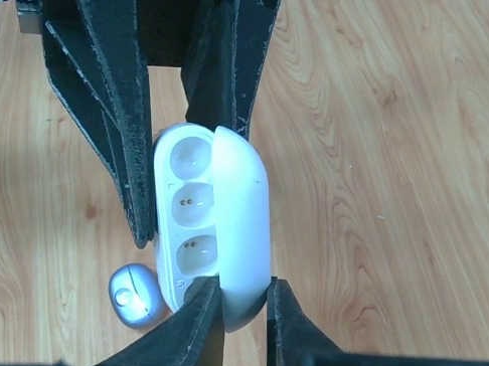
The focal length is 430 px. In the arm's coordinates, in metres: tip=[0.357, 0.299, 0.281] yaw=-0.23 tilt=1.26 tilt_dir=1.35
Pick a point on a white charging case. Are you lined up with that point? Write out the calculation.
White charging case: at (212, 240)
Where the gripper would land if it went straight down: (240, 291)
Error right in the picture ≈ -0.008 m
Error up in the picture ≈ 0.012 m
Picture right, in the arm's axes = (cos(yaw), sin(yaw)) = (cos(-0.23), sin(-0.23)) = (0.974, -0.228)
Picture up, in the arm's axes = (-sin(yaw), cos(yaw)) = (0.228, 0.974)
Move = error right × picture right + error up × picture up = -0.008 × (0.974, -0.228) + 0.012 × (0.228, 0.974) = (-0.005, 0.014) m
New position = tip + move = (0.357, 0.299) + (-0.005, 0.014) = (0.352, 0.313) m
Length of the move = √((-0.005)² + 0.014²) = 0.015 m
Lined up (within 0.02 m)? 0.015 < 0.02, so yes
